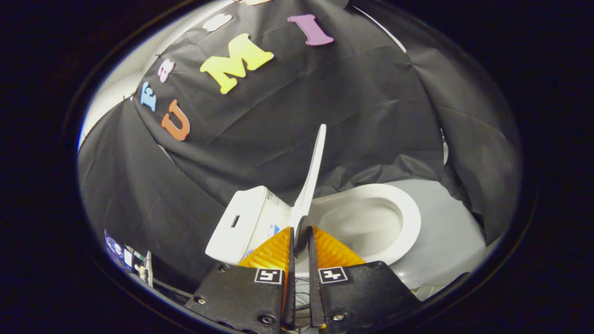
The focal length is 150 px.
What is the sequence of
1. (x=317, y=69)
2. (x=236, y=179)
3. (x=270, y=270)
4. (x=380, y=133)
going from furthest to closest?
(x=236, y=179), (x=380, y=133), (x=317, y=69), (x=270, y=270)

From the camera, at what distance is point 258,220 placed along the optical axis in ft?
1.533

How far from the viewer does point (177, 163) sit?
1065 millimetres

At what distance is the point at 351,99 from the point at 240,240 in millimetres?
938

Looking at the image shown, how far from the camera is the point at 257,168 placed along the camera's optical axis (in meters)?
1.157

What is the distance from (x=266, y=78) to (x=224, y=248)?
3.098 ft

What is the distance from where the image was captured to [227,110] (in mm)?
828

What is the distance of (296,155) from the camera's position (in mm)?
1051

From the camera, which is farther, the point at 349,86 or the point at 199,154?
the point at 199,154

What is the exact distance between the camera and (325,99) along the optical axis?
0.767 m

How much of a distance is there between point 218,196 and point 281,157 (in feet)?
2.818

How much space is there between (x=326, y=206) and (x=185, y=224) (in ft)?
4.302

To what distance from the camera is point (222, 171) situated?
1208 millimetres

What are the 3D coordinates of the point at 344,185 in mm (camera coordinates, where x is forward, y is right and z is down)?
(1240, 371, 163)

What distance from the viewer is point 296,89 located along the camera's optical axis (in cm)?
72.9

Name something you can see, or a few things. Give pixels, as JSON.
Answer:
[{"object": "raised lid", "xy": [312, 178]}]

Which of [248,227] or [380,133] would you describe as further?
[380,133]

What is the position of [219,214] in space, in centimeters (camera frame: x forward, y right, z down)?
(127.4, -82.4, 52.3)
